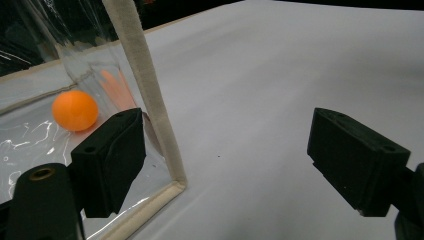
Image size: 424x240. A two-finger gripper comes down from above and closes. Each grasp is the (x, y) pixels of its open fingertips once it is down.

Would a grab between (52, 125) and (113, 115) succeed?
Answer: Yes

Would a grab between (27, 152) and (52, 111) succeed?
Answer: No

